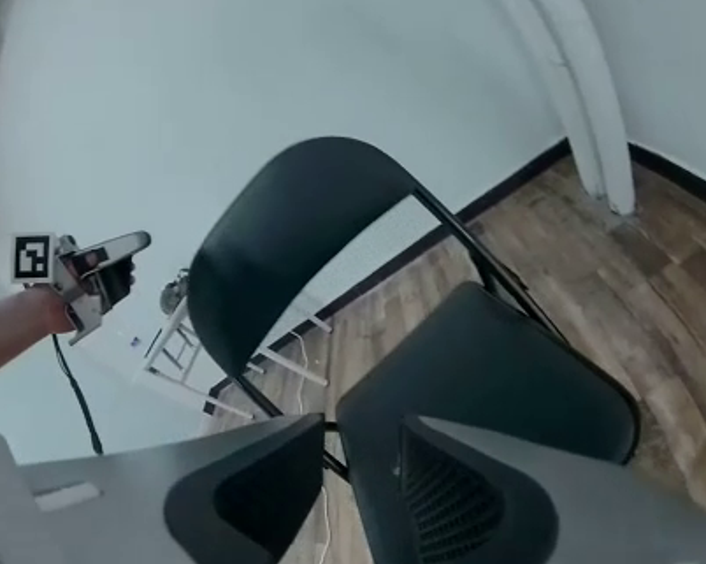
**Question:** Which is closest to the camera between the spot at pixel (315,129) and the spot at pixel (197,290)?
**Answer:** The nearer one is the spot at pixel (197,290).

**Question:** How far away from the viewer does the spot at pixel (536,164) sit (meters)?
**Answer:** 0.993 meters from the camera.

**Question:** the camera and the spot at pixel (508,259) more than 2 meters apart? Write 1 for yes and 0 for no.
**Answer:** 0

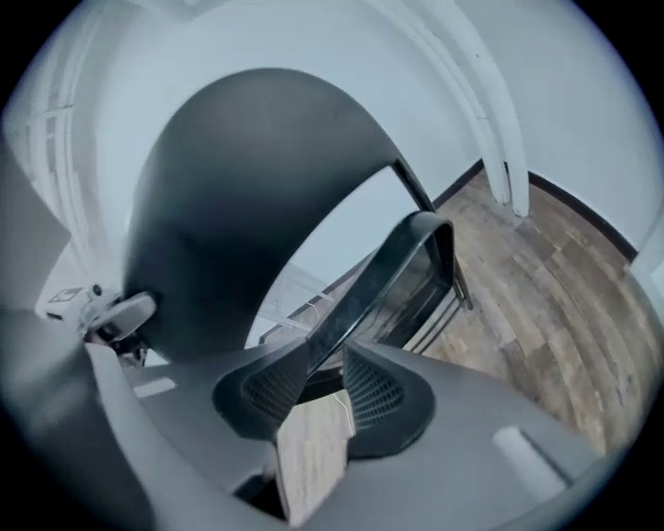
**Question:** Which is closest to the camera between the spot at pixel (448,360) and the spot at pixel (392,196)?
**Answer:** The nearer one is the spot at pixel (448,360).

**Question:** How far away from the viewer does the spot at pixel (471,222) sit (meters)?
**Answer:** 0.738 meters from the camera.

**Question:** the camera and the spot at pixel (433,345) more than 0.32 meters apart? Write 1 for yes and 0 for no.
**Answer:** 1

